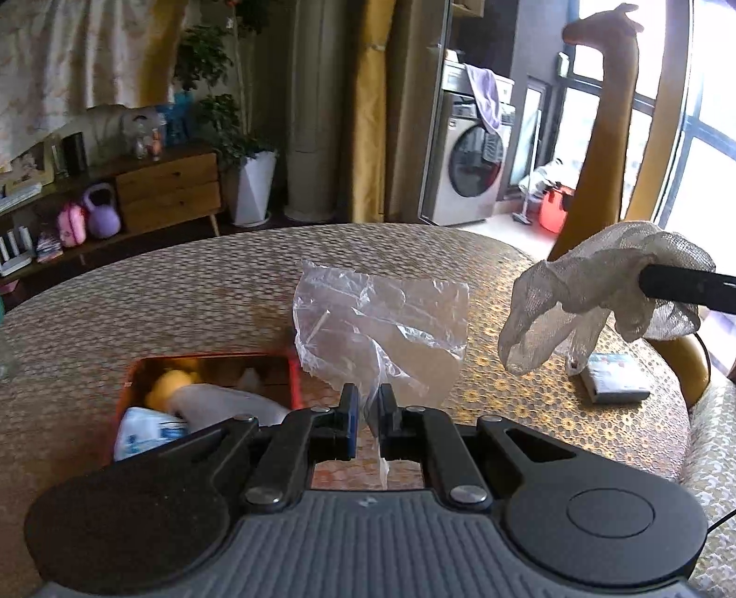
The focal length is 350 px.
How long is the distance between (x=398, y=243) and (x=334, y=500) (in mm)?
671

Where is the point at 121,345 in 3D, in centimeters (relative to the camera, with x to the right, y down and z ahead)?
(-35.5, 6.4, 41.0)

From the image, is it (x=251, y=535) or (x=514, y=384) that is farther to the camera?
(x=514, y=384)

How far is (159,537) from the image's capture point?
0.043 meters

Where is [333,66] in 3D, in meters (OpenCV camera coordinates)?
(-0.165, -1.117, 1.406)

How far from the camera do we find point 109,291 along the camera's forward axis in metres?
0.504

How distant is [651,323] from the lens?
0.557 ft

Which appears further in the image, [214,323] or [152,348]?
[214,323]

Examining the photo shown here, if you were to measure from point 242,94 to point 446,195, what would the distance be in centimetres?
125.4

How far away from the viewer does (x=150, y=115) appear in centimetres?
131.8

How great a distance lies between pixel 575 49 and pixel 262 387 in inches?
122.73

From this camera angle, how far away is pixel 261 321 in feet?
1.578

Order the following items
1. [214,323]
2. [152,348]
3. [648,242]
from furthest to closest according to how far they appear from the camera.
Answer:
1. [214,323]
2. [152,348]
3. [648,242]

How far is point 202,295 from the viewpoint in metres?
0.519

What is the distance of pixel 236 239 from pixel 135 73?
134.6 cm

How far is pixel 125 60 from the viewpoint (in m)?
1.045

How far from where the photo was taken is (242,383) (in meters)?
0.321

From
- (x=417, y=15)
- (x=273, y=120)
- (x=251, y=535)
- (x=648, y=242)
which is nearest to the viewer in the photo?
(x=251, y=535)

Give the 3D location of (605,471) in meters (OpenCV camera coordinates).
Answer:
(0.054, 0.038, 0.058)

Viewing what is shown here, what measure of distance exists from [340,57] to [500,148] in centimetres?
114.7

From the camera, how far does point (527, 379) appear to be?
0.426m

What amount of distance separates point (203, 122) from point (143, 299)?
1.437m

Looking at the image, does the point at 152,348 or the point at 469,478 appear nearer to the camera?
the point at 469,478
